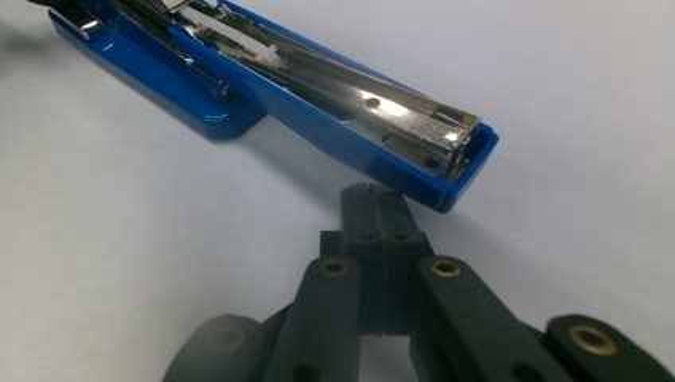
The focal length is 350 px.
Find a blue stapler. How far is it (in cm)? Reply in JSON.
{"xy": [218, 64], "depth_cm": 11.6}
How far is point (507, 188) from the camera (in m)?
0.121
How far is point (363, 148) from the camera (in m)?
0.093
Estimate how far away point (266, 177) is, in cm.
12.5
